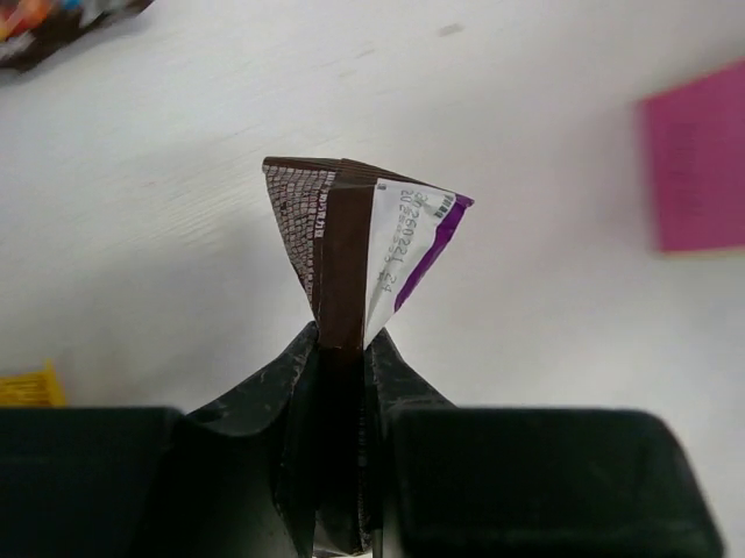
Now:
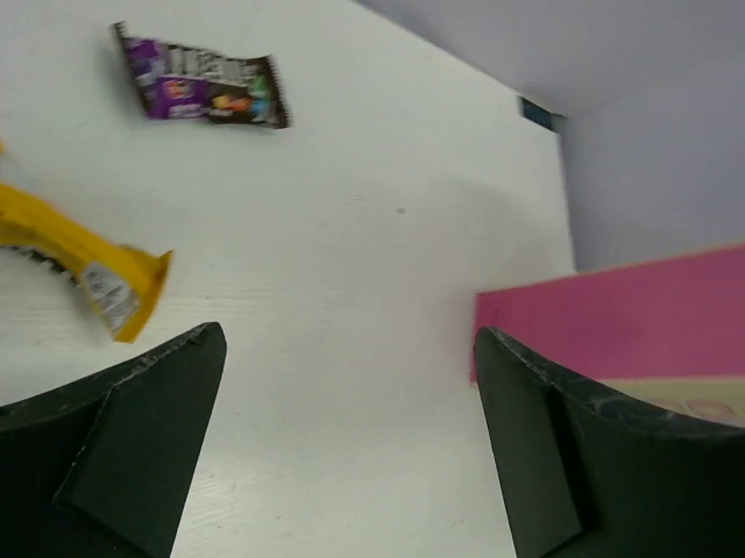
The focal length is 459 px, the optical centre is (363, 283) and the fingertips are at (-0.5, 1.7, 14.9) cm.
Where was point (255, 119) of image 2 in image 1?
[86, 18]
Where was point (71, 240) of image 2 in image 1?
out of view
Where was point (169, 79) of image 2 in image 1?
out of view
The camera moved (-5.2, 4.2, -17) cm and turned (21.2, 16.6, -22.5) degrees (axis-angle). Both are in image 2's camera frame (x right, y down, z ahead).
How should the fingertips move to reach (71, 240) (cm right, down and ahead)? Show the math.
In image 1: out of view, so can't triangulate
Estimated depth ≈ 23.6 cm
Right of the camera ≈ -15.2 cm
Down from the camera ≈ -2.2 cm
From the fingertips = (right, down, depth) - fingertips = (-15.2, -2.2, 23.6) - (-0.5, 1.7, 14.9) = (-14.7, -3.9, 8.7) cm
Between the fingers? no
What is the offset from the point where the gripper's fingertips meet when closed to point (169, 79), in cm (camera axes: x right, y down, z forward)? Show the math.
In image 1: out of view, so can't triangulate
Estimated depth ≈ 29.8 cm
Right of the camera ≈ -12.8 cm
Down from the camera ≈ -13.4 cm
From the fingertips = (right, down, depth) - fingertips = (-12.8, -13.4, 29.8) - (-0.5, 1.7, 14.9) = (-12.3, -15.1, 14.9) cm
Between the fingers? no
